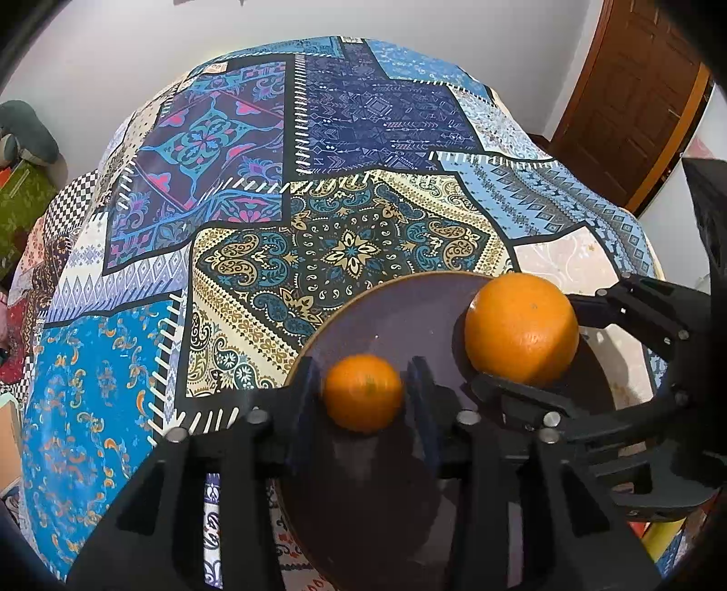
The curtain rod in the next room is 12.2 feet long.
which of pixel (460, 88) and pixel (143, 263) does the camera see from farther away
pixel (460, 88)

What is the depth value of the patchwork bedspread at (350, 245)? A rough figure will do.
19 cm

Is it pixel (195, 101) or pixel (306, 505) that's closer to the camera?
pixel (306, 505)

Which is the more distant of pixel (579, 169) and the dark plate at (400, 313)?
pixel (579, 169)

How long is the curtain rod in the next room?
12.2 feet

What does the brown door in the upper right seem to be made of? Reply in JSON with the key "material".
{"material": "wood"}

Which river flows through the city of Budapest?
The Danube flows through Budapest.

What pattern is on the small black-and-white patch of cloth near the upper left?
A checkered pattern

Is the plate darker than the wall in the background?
Yes, it is darker

